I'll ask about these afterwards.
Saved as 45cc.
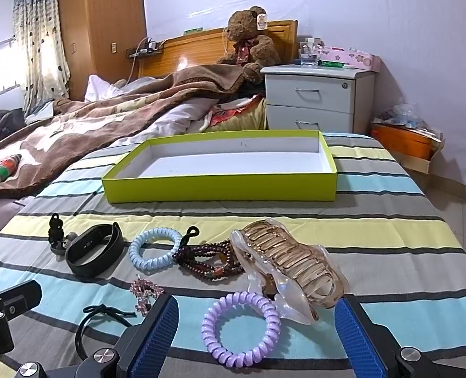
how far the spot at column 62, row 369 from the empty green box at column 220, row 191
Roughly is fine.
roughly 249 mm
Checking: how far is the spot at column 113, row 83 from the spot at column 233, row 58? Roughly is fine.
roughly 1264 mm
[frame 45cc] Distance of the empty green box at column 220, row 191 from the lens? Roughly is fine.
roughly 303 mm
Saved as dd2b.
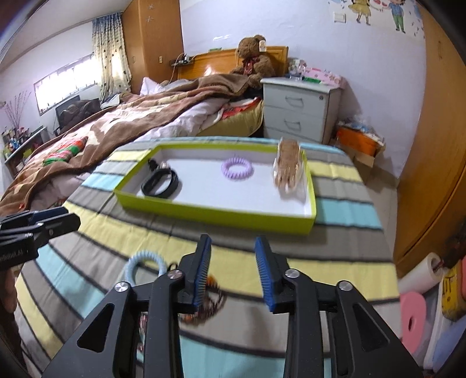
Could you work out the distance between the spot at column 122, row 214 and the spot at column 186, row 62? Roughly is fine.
roughly 2088 mm
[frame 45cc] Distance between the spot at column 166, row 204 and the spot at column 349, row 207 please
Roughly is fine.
roughly 203 mm
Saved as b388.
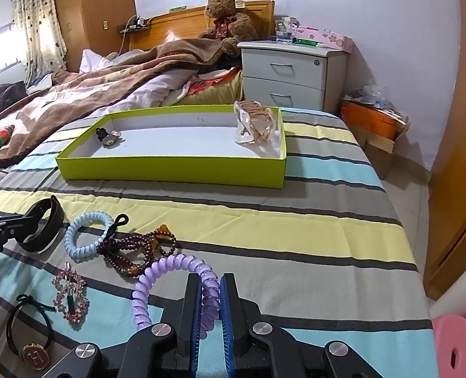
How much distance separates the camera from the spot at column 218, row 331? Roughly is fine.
roughly 132 mm
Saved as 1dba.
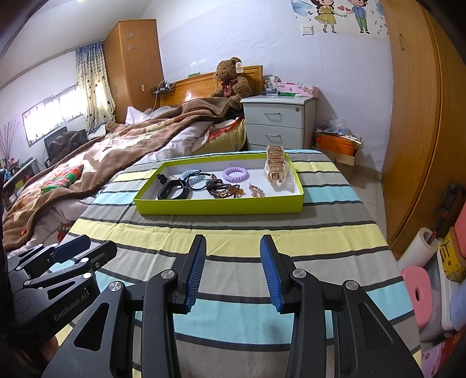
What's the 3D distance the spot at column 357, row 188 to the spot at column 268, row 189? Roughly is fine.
roughly 1139 mm
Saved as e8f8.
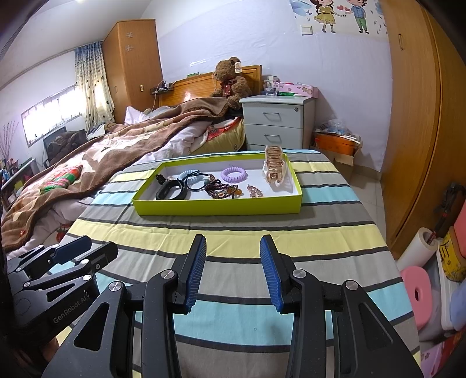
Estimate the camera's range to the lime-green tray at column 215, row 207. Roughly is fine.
roughly 261 mm
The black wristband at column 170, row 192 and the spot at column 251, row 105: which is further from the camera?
the spot at column 251, row 105
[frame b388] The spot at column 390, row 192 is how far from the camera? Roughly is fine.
roughly 1037 mm
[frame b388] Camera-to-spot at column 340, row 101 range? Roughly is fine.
roughly 1147 mm
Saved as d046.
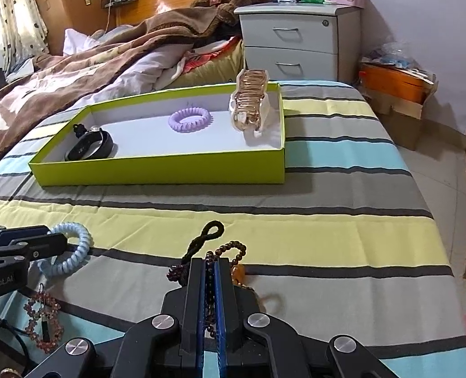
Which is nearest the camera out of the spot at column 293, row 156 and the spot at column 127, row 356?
the spot at column 127, row 356
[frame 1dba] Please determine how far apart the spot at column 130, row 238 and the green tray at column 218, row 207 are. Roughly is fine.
roughly 152 mm
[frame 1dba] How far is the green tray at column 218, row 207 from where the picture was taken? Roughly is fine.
roughly 262 mm
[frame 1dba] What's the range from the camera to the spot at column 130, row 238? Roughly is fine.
roughly 247 mm
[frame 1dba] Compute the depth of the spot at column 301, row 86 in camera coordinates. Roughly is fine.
roughly 1017 mm
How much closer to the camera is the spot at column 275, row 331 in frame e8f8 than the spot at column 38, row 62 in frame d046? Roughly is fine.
1627 mm
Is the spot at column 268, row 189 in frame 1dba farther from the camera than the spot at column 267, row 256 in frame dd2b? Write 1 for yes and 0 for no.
1
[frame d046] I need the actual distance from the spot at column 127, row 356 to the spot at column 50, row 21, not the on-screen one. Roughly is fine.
roughly 2858 mm
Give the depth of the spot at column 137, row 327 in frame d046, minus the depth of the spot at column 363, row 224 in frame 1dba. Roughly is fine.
-144 mm
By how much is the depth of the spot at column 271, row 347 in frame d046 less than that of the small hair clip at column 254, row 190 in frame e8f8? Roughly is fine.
234 mm
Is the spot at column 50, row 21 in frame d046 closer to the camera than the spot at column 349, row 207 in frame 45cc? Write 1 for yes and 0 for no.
0
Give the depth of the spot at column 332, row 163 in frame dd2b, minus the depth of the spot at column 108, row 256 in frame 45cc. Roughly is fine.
76 mm
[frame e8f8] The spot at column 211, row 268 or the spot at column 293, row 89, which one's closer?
the spot at column 211, row 268
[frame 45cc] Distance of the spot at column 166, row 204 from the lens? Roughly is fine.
roughly 317 mm
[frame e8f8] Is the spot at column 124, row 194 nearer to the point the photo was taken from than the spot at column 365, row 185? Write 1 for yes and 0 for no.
1
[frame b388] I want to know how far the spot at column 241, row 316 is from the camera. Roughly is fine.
roughly 76 mm
